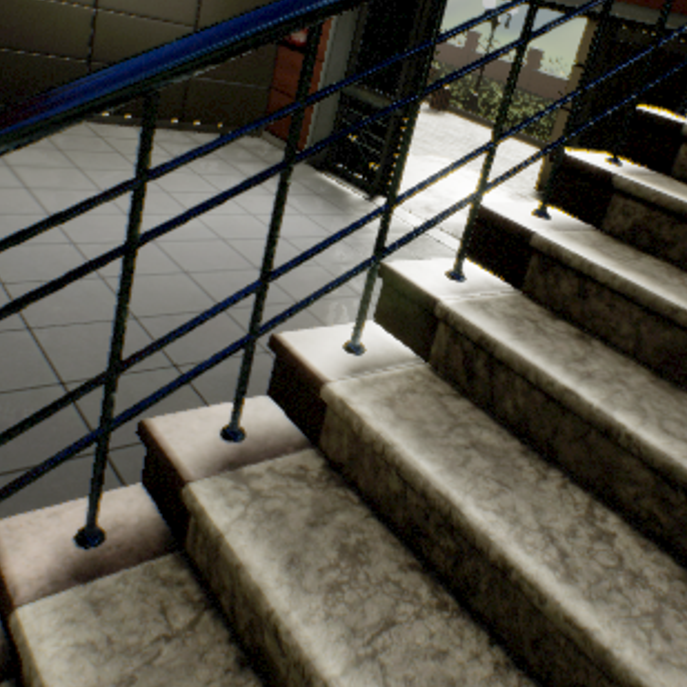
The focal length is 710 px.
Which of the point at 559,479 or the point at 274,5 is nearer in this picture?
the point at 274,5

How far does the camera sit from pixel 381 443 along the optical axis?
147 centimetres

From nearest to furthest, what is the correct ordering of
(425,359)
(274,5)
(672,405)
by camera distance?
(274,5)
(672,405)
(425,359)

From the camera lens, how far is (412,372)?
1736mm

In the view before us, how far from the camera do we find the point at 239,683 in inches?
54.0

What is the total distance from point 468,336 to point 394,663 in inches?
27.1

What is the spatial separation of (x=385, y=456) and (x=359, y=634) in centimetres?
32

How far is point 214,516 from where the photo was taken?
4.77 ft

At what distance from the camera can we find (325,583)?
4.46 feet

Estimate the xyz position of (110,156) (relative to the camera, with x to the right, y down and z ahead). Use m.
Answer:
(-2.00, -1.67, 6.33)

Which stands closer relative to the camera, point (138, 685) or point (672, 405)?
point (138, 685)

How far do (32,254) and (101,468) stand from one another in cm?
319

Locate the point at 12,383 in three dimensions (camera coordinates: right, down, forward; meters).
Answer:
(-1.35, 0.13, 3.21)

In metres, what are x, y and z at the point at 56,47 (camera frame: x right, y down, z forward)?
(-2.64, -2.79, 6.67)

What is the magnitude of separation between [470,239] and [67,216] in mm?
995

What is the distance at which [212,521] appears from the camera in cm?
144

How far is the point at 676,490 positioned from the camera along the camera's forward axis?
1.30 meters

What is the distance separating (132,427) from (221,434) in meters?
1.55

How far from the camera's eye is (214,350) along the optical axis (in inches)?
149

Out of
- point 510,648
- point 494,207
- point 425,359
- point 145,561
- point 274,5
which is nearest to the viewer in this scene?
point 274,5

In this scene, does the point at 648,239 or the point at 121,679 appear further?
the point at 648,239

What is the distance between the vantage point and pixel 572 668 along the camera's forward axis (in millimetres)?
1192

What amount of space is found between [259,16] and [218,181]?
17.7 feet
